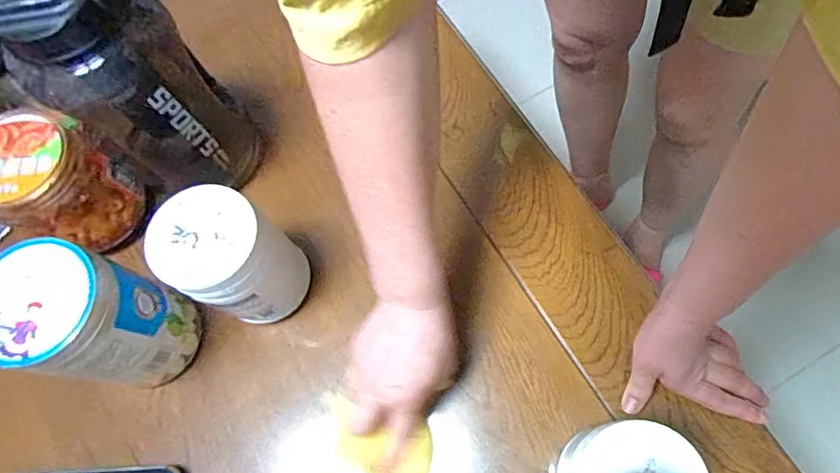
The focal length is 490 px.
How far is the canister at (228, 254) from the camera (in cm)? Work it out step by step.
Opposite edges: (156, 210), (306, 297)
Actual span ≈ 15.6 cm
Span in the image = √((306 - 156)² + (297 - 210)²) = 173 px
Distance from the camera = focal length · actual span / span in the image = 490 · 15.6 / 173 = 44.2 cm
